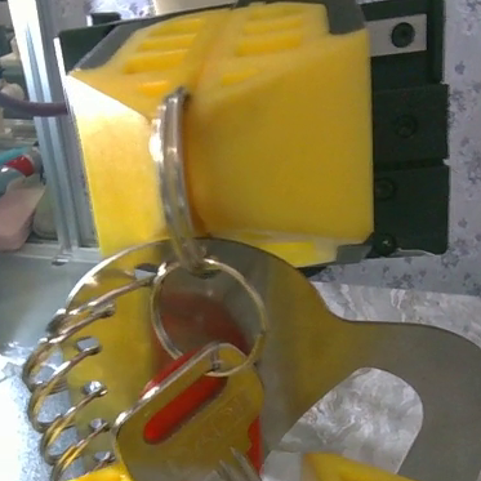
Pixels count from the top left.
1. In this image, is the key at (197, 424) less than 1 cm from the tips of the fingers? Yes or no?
No.
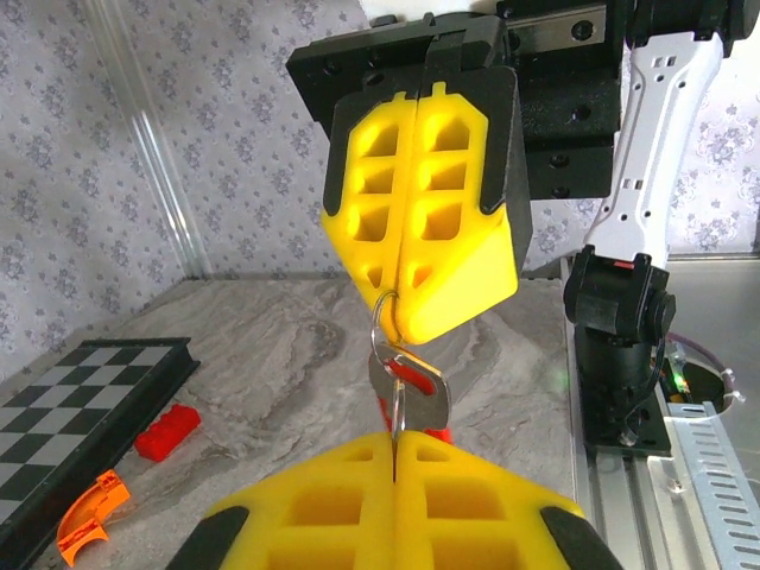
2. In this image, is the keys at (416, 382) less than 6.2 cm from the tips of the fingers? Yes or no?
Yes.
